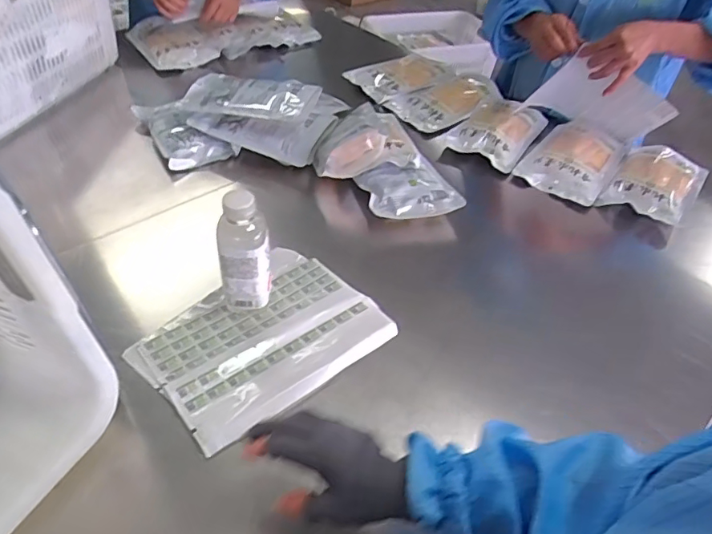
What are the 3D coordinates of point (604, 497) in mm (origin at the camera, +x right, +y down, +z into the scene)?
(180, 168, 371)

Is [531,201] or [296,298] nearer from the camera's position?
[296,298]

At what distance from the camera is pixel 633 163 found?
3.429 feet

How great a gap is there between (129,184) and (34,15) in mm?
388

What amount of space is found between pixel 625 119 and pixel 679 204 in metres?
0.231

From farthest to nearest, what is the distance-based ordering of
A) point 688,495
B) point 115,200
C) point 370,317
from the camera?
point 115,200, point 370,317, point 688,495

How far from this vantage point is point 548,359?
28.92 inches

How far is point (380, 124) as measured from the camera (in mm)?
1048

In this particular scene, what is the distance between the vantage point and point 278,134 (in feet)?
3.153

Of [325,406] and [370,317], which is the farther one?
[370,317]

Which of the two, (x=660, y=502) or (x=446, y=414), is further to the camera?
(x=446, y=414)

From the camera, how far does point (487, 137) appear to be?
108.6 centimetres

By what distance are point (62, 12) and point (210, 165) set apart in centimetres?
43.6

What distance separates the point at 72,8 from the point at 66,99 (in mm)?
192

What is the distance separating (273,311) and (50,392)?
0.950 ft

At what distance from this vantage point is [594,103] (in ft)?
3.548

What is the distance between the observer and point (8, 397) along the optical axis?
579 mm

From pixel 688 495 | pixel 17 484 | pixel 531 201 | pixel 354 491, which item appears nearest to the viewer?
pixel 688 495

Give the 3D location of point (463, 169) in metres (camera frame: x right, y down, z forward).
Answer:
(0.219, -0.198, 1.038)

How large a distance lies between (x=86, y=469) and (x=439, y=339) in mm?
469

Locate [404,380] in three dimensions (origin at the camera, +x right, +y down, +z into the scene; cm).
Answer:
(6.4, 14.9, 67.1)

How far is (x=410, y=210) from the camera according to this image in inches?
34.98

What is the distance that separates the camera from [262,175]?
98.6cm
